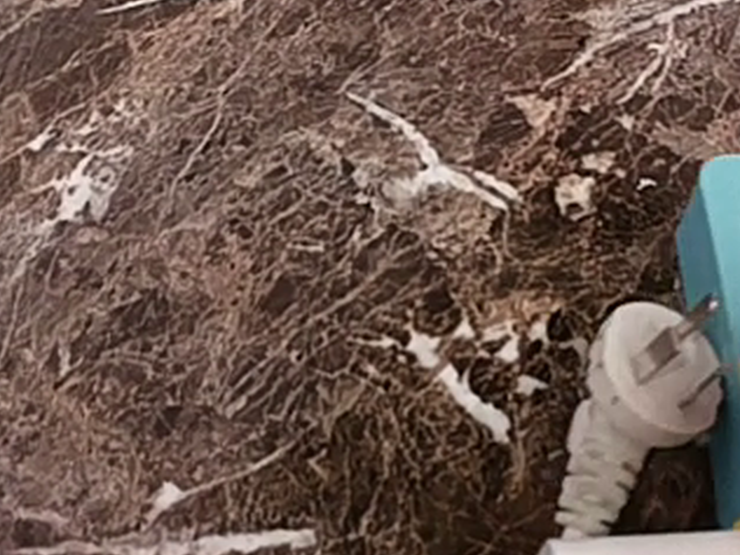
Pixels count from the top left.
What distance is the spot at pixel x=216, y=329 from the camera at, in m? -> Roughly 0.225 m from the viewpoint.
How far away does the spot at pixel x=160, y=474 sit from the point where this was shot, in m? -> Roughly 0.205 m.
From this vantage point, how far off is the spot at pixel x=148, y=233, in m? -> Approximately 0.247 m.
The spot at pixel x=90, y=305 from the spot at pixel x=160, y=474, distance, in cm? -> The distance is about 6.1 cm.
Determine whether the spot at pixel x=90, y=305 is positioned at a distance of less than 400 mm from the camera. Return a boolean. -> true
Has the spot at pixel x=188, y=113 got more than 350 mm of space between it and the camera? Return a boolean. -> false
